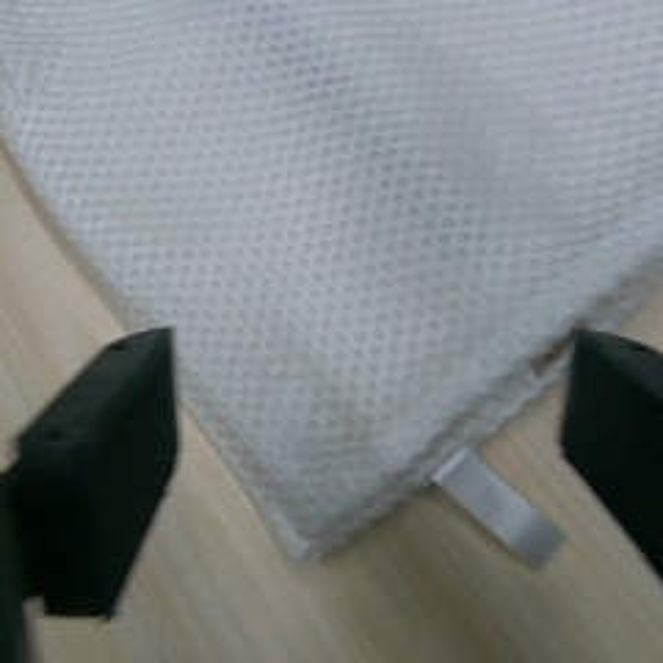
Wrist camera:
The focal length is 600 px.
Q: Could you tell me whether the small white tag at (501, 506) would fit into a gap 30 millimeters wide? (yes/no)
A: Yes
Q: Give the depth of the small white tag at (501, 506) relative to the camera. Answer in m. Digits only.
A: 0.139
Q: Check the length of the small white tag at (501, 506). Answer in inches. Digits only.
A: 1.2
